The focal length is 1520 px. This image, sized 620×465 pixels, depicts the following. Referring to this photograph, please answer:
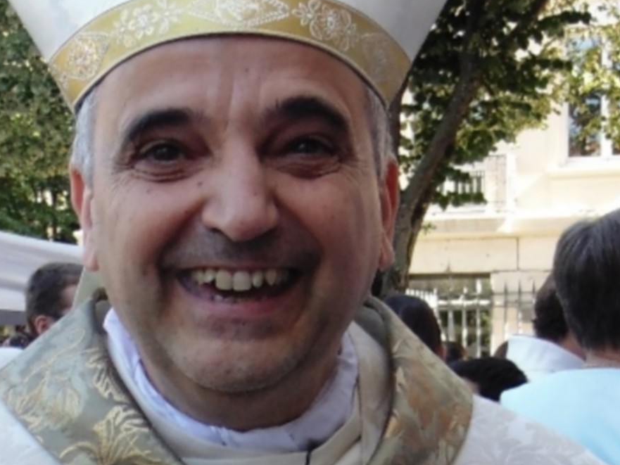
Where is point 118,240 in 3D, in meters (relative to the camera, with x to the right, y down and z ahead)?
(-0.22, 0.01, 1.73)

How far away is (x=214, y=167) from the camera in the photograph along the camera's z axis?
5.58 ft

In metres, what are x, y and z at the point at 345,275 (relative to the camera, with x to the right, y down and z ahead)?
(0.04, 0.05, 1.74)

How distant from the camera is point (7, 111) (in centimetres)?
1071

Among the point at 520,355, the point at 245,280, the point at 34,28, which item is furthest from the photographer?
the point at 520,355

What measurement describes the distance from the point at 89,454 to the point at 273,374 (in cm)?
25

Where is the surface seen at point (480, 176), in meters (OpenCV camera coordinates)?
(2.32, -0.76, 20.73)

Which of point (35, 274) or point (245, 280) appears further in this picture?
point (35, 274)

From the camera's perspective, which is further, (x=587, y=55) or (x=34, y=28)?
(x=587, y=55)

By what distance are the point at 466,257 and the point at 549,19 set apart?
1320 centimetres

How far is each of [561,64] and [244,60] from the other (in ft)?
31.4

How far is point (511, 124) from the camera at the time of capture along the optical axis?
12597 mm

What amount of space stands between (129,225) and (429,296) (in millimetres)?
16622

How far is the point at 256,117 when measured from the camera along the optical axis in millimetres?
1708

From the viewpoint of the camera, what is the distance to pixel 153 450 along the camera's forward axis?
173 cm

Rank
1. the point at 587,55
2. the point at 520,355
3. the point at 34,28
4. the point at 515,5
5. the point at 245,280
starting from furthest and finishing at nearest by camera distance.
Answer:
the point at 587,55 → the point at 515,5 → the point at 520,355 → the point at 34,28 → the point at 245,280

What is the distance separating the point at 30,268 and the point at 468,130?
15.4 ft

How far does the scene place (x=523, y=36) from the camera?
10.6m

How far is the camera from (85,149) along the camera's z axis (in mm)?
1856

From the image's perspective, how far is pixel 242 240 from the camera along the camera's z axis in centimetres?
166

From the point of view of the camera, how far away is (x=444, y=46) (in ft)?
33.7

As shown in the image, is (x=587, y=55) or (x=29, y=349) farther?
(x=587, y=55)

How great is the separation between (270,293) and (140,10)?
40cm
